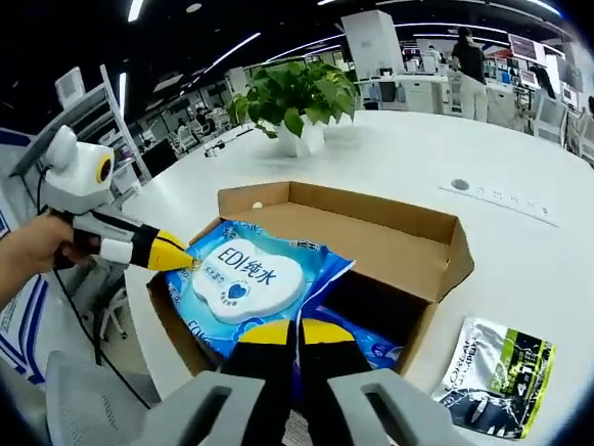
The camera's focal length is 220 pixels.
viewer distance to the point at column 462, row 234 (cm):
16.7
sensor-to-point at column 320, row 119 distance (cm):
52.6
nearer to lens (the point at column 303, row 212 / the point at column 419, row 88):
point at column 303, row 212
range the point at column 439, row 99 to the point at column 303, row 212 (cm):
318.0
